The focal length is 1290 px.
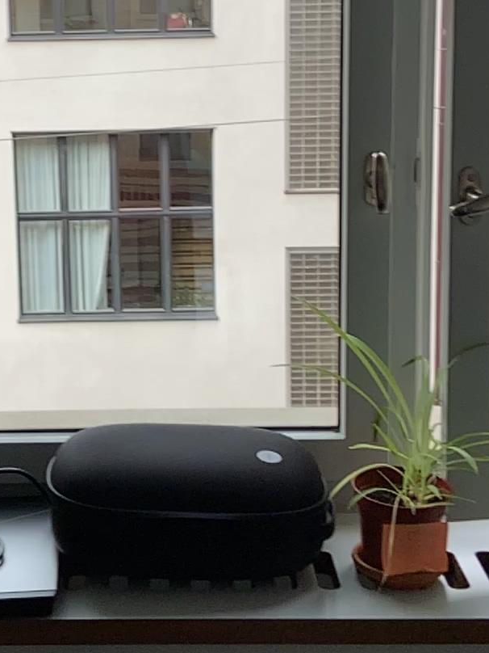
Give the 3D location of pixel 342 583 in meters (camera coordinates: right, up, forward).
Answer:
(0.11, -0.30, 1.56)

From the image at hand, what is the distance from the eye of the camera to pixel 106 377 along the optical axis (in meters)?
3.82

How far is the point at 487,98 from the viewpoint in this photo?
4.94 feet

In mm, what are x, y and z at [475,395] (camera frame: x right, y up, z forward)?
(277, -81, 1601)

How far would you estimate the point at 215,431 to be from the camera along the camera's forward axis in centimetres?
159

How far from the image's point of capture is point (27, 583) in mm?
1482

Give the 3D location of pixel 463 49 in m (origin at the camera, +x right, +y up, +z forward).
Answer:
(0.25, 0.32, 1.50)

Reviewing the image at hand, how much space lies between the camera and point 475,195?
1.53 metres

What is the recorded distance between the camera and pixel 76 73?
344 centimetres

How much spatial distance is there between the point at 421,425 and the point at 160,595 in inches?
15.1

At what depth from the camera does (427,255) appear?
1621 mm

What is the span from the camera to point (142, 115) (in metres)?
3.47

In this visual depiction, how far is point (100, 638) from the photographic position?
1.50m
